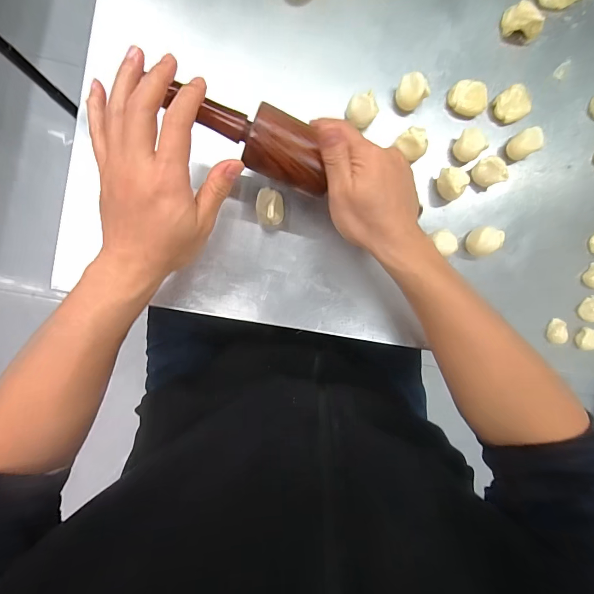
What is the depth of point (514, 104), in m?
0.399
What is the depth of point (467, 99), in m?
0.396
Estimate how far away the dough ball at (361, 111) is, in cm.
38.2
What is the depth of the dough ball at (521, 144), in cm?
40.5
